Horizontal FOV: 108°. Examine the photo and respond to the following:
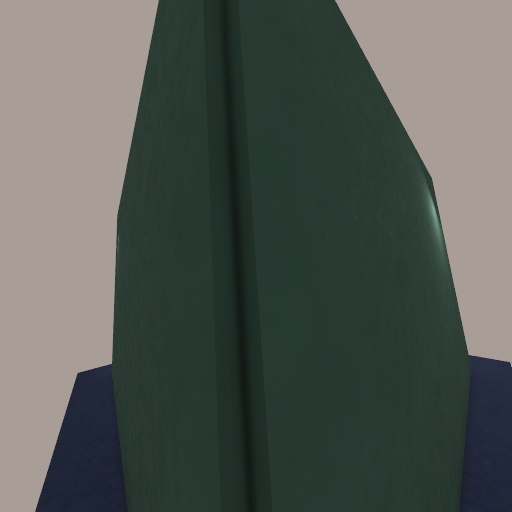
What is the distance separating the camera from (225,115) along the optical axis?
0.43 meters

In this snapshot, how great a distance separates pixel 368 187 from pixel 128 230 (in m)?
1.86

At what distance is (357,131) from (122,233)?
2519 mm

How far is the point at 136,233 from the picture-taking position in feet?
4.05

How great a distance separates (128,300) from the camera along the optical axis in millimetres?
1473

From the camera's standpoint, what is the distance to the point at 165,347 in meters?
0.59

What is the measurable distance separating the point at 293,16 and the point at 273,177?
2.093 ft

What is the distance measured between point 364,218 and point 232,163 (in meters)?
0.59

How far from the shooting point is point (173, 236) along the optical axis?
0.56 meters

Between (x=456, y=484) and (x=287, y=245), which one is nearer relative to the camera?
(x=287, y=245)

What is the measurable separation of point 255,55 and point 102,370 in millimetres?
4444

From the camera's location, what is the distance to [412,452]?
0.71m

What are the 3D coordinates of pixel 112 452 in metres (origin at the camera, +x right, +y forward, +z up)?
(-1.189, 1.527, -1.629)

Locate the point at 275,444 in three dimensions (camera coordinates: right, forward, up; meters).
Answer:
(0.034, 0.317, -0.325)

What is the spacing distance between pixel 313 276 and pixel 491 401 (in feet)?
9.54

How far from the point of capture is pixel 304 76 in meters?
0.59

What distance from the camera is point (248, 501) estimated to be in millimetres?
334

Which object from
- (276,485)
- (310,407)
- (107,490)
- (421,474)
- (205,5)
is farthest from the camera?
(107,490)

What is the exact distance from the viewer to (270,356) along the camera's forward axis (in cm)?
33.8

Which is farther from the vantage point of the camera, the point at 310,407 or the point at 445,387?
the point at 445,387

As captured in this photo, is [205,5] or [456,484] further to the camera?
[456,484]

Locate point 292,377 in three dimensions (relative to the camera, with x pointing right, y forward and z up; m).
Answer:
(0.072, 0.366, -0.241)

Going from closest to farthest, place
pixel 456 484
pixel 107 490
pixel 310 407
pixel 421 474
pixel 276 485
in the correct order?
pixel 276 485 → pixel 310 407 → pixel 421 474 → pixel 456 484 → pixel 107 490
